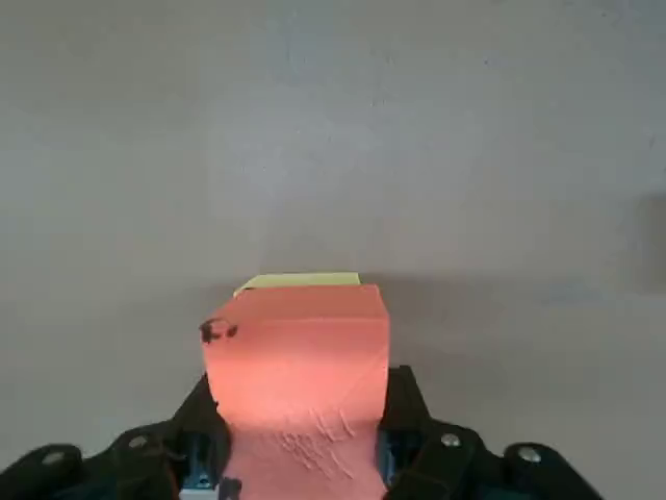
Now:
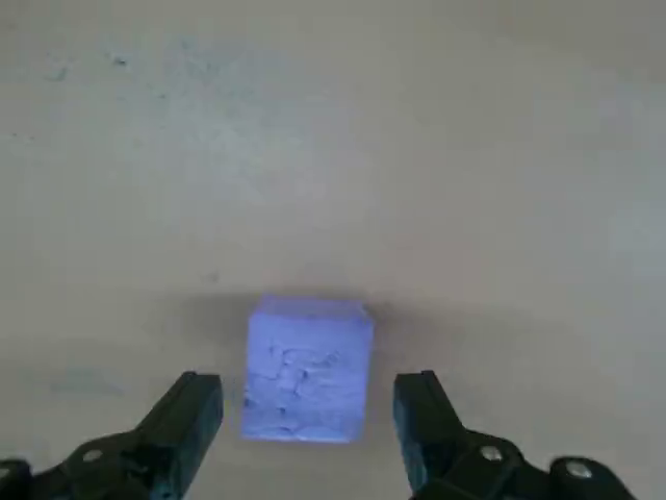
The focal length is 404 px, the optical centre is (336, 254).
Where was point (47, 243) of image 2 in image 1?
[516, 166]
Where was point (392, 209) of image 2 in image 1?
out of view
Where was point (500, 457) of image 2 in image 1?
on the gripper
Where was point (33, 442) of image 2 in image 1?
[528, 356]
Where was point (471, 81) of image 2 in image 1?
out of view
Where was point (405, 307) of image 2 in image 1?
out of view
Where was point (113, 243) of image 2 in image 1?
[577, 154]
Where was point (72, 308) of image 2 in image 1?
[547, 225]
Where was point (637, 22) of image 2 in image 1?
out of view
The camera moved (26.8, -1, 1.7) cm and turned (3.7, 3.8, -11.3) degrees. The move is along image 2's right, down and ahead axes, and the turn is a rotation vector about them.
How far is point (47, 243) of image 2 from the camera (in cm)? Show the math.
Match in image 1: (516, 166)
Lens distortion: small
Corrected for the turn = (516, 166) rotated by (-3.7, -3.8, 11.3) degrees = (494, 228)
Shift in x = 494 - 47 = 447 px
Pixels from centre = 494 - 336 = 158 px
Depth = (focal length × move right - pixels from centre × move ahead) / shift = (404 × 26.8 - 158 × 1.7) / 447 = (10827.2 - 268.6) / 447 = 10558.6 / 447 = 23.6 cm
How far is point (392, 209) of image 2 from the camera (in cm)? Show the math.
Match in image 1: out of view, so can't triangulate
Estimated depth ≈ 24.5 cm
